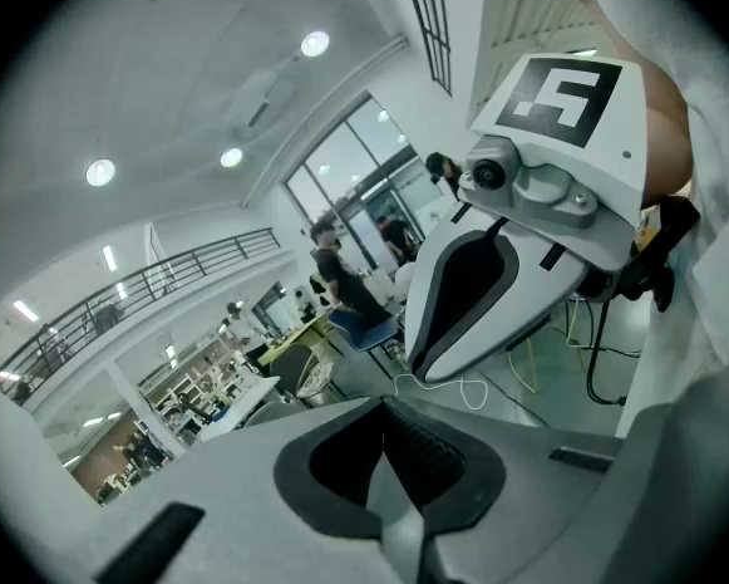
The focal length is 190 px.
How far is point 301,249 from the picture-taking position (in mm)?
5907

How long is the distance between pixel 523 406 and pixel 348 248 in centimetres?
541.3

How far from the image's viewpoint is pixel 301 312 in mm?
5024

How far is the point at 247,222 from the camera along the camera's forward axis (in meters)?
5.468

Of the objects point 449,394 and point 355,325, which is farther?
point 355,325

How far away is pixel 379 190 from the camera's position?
4677 mm

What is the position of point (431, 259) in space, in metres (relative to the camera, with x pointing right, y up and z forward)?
(0.047, 0.024, 0.130)

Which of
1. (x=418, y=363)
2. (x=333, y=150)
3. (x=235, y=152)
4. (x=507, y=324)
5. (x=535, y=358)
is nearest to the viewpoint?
(x=507, y=324)

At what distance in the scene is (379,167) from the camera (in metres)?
4.424

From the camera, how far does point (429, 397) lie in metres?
1.261

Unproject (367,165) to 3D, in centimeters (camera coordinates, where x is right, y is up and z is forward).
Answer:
(3.1, 331.2, 448.8)

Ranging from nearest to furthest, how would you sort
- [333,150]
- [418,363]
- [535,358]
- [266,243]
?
[418,363] → [535,358] → [333,150] → [266,243]

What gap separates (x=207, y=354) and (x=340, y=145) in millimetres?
6011

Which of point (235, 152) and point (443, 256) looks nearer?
point (443, 256)

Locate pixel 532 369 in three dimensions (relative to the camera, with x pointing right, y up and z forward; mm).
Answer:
(1046, -478, 878)

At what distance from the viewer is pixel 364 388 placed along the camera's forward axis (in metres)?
1.868

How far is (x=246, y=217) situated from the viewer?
5.508m

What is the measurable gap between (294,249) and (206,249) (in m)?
2.595

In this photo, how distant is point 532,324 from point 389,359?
2.118 meters

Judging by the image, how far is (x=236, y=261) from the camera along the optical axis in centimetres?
470.1

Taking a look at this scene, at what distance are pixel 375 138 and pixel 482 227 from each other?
18.270 ft

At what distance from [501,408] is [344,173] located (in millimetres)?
5715
